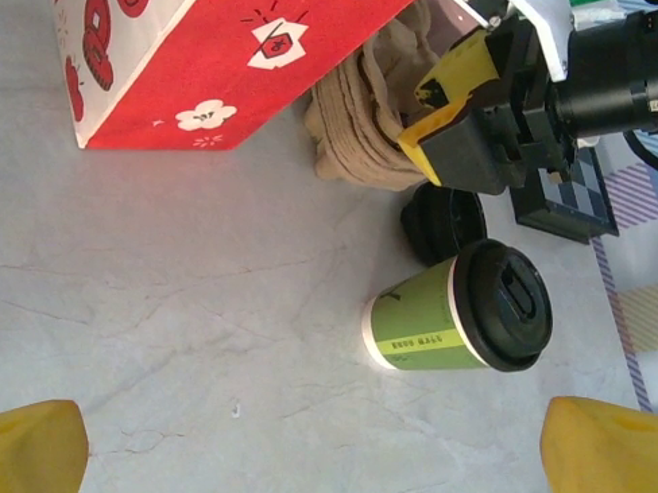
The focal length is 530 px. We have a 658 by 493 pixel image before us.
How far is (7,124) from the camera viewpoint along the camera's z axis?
0.287 metres

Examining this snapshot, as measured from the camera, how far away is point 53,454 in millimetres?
82

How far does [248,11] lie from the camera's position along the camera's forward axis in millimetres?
226

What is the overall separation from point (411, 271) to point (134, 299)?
255 mm

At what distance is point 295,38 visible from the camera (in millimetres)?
259

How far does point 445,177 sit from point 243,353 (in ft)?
0.554

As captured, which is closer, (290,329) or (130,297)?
(130,297)

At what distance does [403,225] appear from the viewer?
0.484 metres

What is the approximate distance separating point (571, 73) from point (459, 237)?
9.74 inches

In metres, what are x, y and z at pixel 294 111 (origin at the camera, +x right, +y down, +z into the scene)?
(-0.029, -0.114, 0.442)

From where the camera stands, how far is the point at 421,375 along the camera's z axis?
447 mm

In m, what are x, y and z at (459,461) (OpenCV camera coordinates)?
(0.107, 0.177, 0.447)

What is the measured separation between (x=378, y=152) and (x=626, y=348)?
1.984ft

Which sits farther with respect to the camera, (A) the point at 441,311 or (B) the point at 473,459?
(B) the point at 473,459

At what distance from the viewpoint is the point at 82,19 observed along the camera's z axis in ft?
0.905

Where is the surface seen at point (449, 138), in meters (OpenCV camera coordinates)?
(0.065, -0.059, 0.288)

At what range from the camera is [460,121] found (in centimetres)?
27.7

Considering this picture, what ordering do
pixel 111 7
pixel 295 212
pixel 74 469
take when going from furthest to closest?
pixel 295 212
pixel 111 7
pixel 74 469

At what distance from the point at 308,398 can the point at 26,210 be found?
213 millimetres

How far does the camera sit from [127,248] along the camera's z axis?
313mm

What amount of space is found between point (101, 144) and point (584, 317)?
598 mm

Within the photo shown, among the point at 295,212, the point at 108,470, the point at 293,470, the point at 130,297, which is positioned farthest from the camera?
the point at 295,212

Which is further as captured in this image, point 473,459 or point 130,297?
point 473,459
